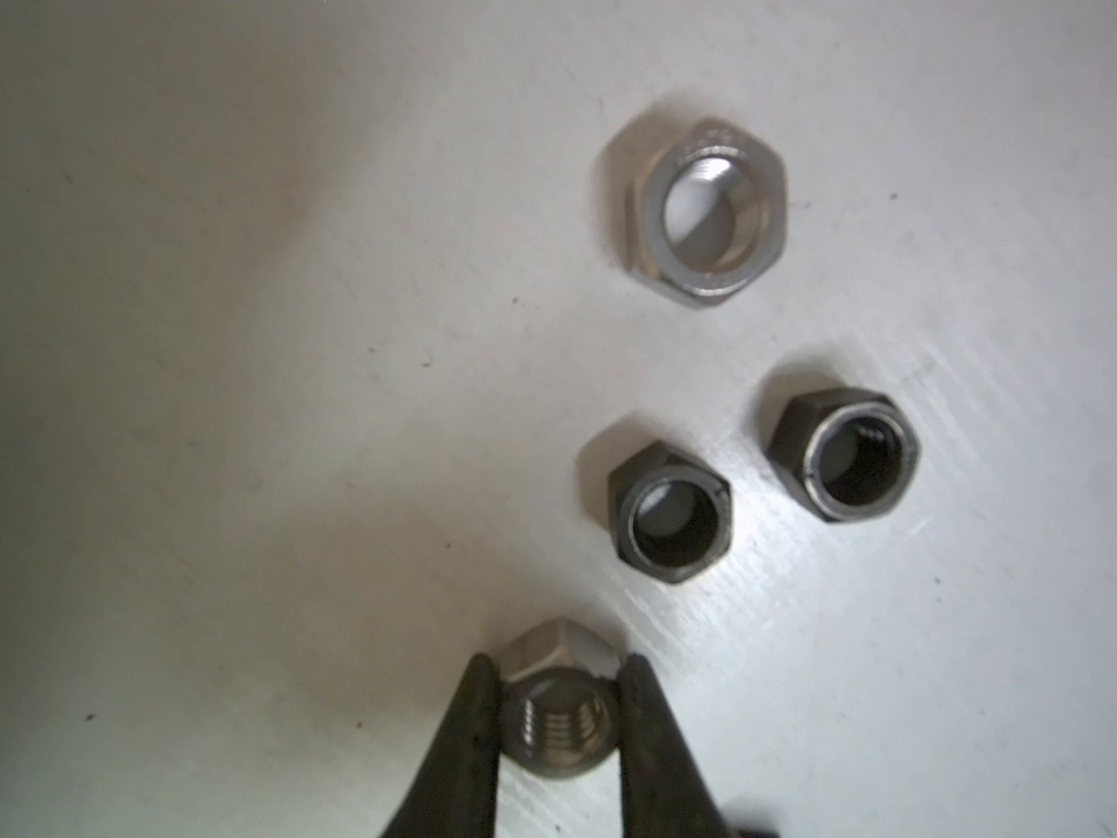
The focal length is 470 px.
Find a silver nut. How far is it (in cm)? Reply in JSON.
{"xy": [709, 193], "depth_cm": 7.9}
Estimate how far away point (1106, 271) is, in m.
0.084
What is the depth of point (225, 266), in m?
0.080
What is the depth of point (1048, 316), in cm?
8.5
